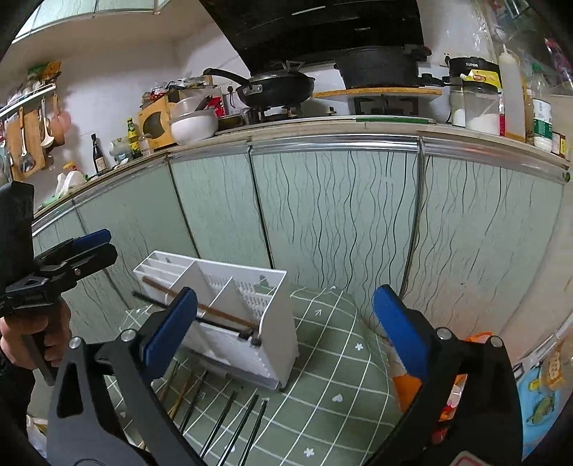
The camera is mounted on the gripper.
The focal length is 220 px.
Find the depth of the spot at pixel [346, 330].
36.1 cm.
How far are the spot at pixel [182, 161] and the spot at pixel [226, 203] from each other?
26.6 cm.
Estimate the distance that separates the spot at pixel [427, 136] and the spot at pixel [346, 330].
41.3 cm.
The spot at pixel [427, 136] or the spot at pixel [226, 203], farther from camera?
The spot at pixel [226, 203].
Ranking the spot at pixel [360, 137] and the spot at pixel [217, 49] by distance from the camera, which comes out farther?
The spot at pixel [217, 49].
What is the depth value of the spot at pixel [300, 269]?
72.3 cm.
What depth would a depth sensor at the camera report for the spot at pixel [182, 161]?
77.5 cm.
